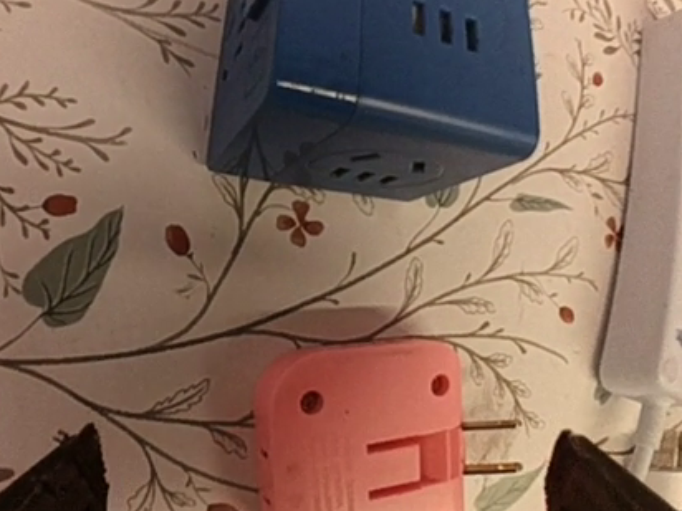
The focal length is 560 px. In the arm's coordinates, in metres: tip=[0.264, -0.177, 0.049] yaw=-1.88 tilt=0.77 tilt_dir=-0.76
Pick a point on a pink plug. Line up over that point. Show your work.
Pink plug: at (360, 427)
Where the gripper would land: (275, 440)
Gap right in the picture ≈ 0.022 m
Gap up in the picture ≈ 0.002 m
Picture right, in the arm's axes = (cos(yaw), sin(yaw)) = (cos(-1.88), sin(-1.88)) = (-0.304, -0.953)
Picture up, in the arm's axes = (-sin(yaw), cos(yaw)) = (0.953, -0.304)
Move = gap right · picture right + gap up · picture up = 0.022 · (-0.304, -0.953) + 0.002 · (0.953, -0.304) = (-0.005, -0.022) m
New position = tip + move = (0.264, -0.177) + (-0.005, -0.022) = (0.259, -0.199) m
Length of the move = √((-0.005)² + (-0.022)²) = 0.023 m
Already lined up (within 0.02 m)? 0.023 ≥ 0.02, so no
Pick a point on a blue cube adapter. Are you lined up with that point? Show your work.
Blue cube adapter: at (379, 62)
Where the gripper would land: (275, 440)
Gap right in the picture ≈ 0.005 m
Gap up in the picture ≈ 0.074 m
Picture right, in the arm's axes = (cos(yaw), sin(yaw)) = (cos(-1.88), sin(-1.88)) = (-0.304, -0.953)
Picture up, in the arm's axes = (-sin(yaw), cos(yaw)) = (0.953, -0.304)
Move = gap right · picture right + gap up · picture up = 0.005 · (-0.304, -0.953) + 0.074 · (0.953, -0.304) = (0.069, -0.027) m
New position = tip + move = (0.264, -0.177) + (0.069, -0.027) = (0.333, -0.204) m
Length of the move = √(0.069² + (-0.027)²) = 0.074 m
Lined up (within 0.02 m)? 0.074 ≥ 0.02, so no
